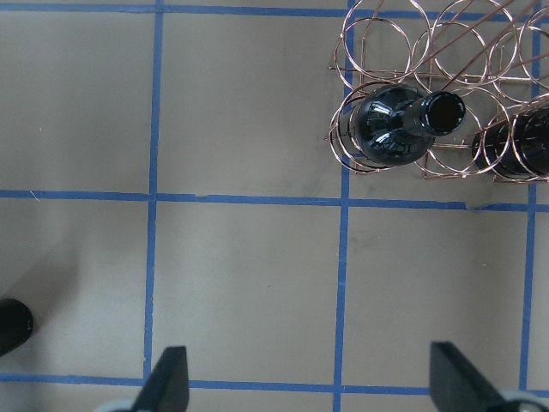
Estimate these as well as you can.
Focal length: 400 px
lens-to-spot at pixel (303, 209) distance:
509 millimetres.
the spot at pixel (448, 238) z-depth:
508 millimetres.
measured distance the spot at pixel (448, 238) to the spot at pixel (61, 342):
515 millimetres.
viewer distance to the spot at pixel (61, 342):
515 millimetres.
